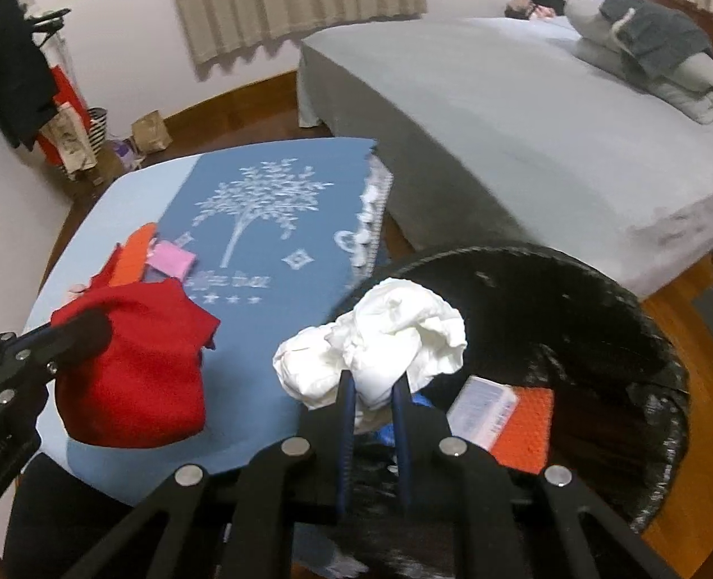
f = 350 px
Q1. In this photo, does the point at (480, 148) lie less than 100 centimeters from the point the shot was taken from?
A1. Yes

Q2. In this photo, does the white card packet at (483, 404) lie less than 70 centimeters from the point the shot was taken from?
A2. Yes

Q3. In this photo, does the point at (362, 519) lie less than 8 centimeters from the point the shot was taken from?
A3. No

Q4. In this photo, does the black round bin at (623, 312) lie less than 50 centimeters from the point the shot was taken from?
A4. Yes

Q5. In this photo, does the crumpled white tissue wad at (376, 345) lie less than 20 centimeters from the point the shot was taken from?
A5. Yes

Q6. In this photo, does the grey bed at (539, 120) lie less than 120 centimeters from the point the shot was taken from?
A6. Yes

